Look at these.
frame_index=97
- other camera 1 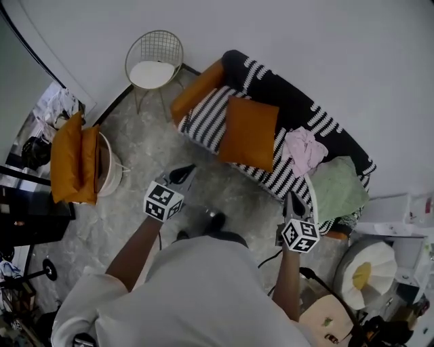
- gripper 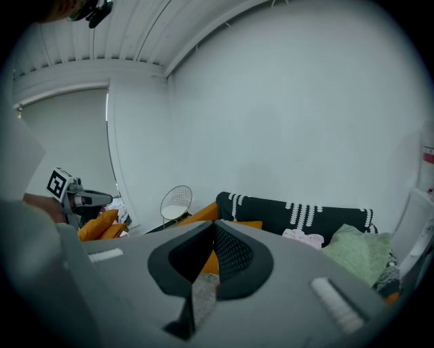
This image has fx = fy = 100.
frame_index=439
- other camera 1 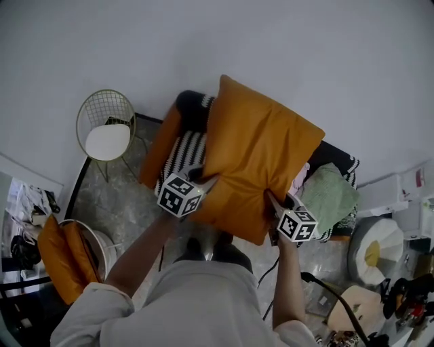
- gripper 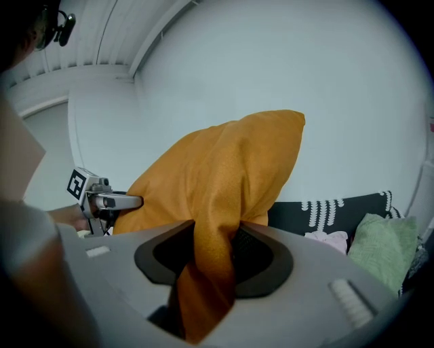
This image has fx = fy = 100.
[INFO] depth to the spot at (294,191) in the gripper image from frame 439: 68 cm
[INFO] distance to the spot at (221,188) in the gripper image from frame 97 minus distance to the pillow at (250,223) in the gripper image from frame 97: 42 cm
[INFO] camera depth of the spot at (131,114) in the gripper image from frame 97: 125 cm
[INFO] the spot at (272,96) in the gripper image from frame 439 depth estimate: 54 cm
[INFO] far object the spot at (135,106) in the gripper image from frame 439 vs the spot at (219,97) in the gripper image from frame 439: the spot at (135,106) in the gripper image from frame 439
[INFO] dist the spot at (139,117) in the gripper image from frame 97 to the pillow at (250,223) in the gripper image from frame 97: 221 cm
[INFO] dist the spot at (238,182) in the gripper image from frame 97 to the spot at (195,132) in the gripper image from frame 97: 96 cm
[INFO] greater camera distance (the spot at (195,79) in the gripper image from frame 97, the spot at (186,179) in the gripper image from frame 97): the spot at (186,179) in the gripper image from frame 97
